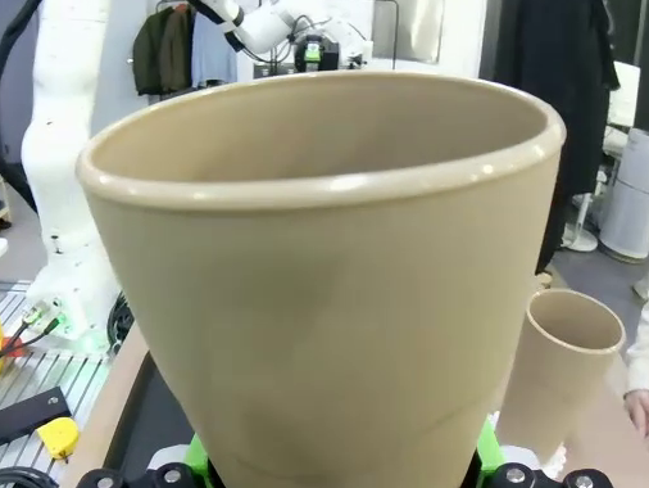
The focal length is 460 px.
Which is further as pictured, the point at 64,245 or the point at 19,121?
the point at 19,121

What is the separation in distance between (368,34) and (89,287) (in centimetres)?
359.7

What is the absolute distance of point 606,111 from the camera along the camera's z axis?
71.27 inches

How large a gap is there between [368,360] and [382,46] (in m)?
4.106

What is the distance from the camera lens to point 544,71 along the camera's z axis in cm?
184.5

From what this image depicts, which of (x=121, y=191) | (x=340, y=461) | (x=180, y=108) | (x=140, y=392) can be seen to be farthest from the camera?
(x=140, y=392)

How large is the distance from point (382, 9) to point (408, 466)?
4111 mm

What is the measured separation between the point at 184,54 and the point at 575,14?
296.3 cm

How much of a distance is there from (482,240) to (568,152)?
2.155 m

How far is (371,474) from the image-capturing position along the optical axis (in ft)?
0.254

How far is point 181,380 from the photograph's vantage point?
0.240ft

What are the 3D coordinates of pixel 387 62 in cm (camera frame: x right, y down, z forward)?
(54.0, -158.6, 381.8)

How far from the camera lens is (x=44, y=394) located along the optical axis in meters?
0.595

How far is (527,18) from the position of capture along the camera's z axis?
6.188 feet

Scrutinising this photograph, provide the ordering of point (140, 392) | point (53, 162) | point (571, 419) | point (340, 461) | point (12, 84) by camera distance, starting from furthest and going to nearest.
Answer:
1. point (12, 84)
2. point (53, 162)
3. point (140, 392)
4. point (571, 419)
5. point (340, 461)

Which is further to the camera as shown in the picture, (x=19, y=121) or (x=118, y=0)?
(x=19, y=121)

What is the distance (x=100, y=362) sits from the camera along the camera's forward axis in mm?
692

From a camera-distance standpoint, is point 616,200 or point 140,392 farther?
point 616,200

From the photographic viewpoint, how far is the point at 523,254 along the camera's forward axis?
0.209 ft

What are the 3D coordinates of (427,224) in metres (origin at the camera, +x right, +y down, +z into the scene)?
(0.012, -0.002, 0.052)

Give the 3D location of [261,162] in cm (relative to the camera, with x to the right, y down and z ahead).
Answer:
(-1.6, -2.0, 11.4)

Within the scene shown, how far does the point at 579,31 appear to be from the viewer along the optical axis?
5.403 feet

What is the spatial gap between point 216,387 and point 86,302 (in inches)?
30.27
